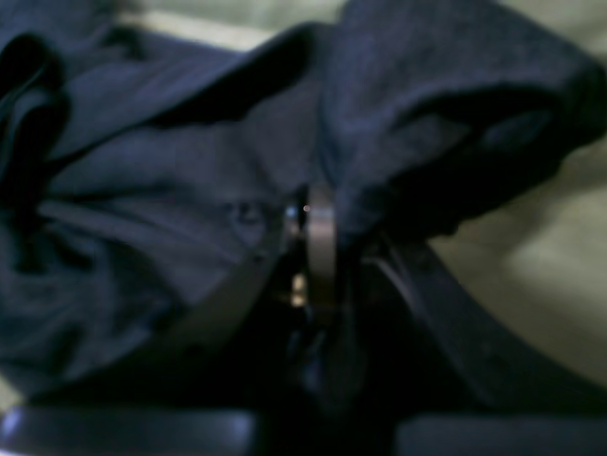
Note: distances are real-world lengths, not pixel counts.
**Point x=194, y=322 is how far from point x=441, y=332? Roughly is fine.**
It's about 0.04 metres.

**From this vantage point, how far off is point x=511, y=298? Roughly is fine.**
Close to 0.10 metres.

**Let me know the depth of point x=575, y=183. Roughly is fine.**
Maybe 0.09 metres.

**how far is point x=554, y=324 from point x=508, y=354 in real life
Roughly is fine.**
Around 0.06 metres, point to point.

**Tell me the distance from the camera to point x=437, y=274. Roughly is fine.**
Approximately 0.07 metres.

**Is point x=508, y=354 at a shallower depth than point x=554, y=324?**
Yes

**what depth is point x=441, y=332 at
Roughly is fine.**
It's roughly 0.06 metres from the lens.

